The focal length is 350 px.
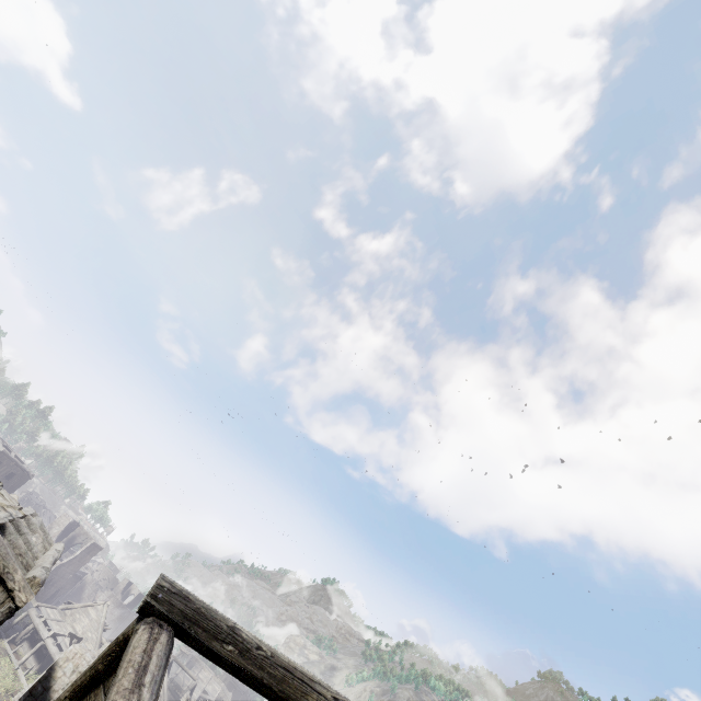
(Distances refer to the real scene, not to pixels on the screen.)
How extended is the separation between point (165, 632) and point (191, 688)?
63.9m

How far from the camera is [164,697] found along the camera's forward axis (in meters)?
39.5

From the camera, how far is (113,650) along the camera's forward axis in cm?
417

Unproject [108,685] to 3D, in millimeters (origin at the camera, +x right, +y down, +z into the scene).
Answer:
(-2719, 3767, 3945)

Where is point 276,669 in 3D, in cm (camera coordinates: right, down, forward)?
(-93, 402, 441)

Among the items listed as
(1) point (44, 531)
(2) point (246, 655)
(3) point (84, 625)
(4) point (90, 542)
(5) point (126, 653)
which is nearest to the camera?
(5) point (126, 653)

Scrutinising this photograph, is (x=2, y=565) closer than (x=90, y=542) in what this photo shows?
Yes

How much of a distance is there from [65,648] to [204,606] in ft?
140

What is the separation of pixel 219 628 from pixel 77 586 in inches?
3754

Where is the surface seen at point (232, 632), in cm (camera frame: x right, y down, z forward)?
(-148, 354, 440)

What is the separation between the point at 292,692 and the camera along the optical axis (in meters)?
4.38

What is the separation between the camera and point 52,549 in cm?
1457

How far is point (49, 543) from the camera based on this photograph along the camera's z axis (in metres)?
16.3

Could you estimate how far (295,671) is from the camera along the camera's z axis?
4.53 metres

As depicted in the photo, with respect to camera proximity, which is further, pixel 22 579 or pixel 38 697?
pixel 38 697

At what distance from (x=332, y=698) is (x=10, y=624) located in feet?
156

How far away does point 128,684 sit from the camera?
3.26m

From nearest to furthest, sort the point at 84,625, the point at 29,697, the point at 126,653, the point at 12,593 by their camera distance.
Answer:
the point at 126,653, the point at 12,593, the point at 29,697, the point at 84,625

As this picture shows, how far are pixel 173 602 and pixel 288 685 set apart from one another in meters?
1.79

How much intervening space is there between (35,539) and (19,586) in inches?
235

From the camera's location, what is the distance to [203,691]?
5978cm

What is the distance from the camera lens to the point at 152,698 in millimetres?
3293

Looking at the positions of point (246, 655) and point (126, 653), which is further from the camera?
point (246, 655)
